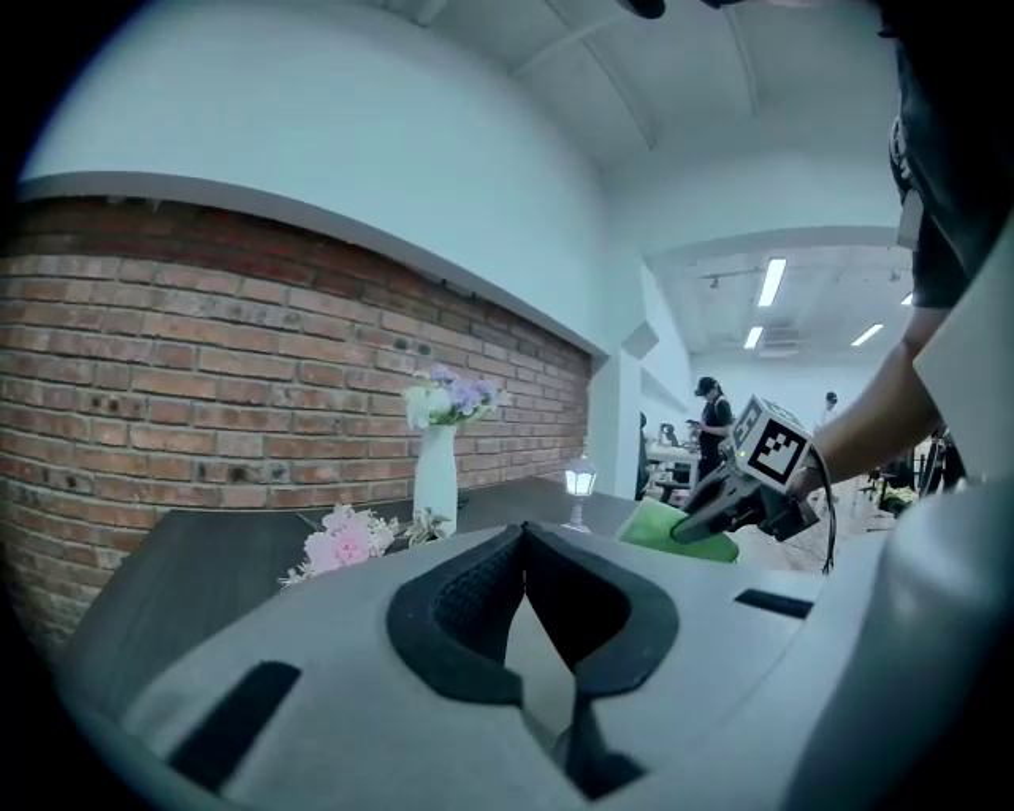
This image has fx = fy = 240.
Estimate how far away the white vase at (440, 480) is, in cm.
48.6
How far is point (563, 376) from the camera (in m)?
1.220
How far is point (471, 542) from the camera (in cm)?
8.6
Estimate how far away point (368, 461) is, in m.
0.565
